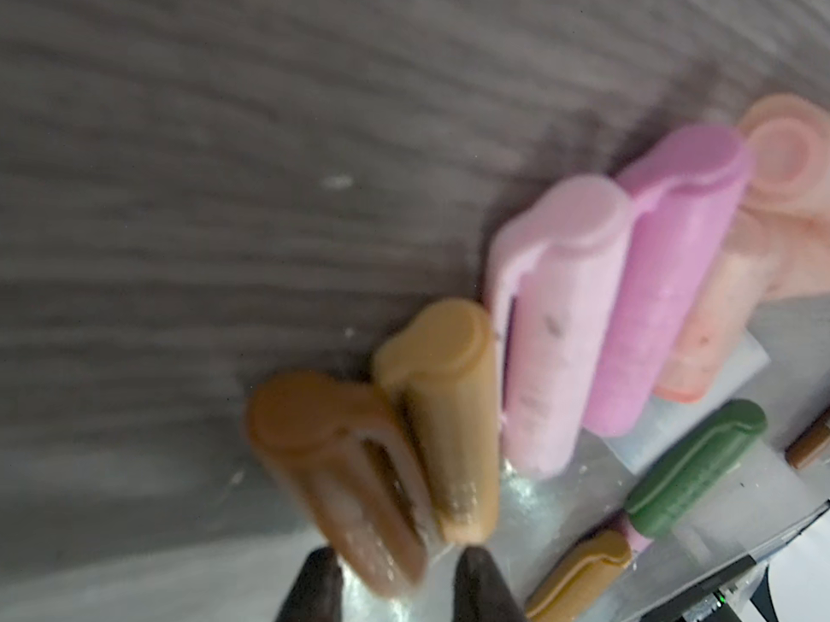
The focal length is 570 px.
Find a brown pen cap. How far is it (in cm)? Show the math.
Position in the image: (319, 425)
Opposite edges: (307, 511), (403, 430)
Apparent span = √((403 - 307)² + (511 - 430)²) = 126 px
Physical span ≈ 1.6 cm
Depth = focal length · physical span / apparent span = 570 · 1.6 / 126 = 7.2 cm
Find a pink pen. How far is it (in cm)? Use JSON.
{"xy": [684, 183], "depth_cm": 7.1}
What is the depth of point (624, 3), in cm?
6.1
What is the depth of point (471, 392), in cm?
7.3
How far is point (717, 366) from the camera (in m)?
0.105
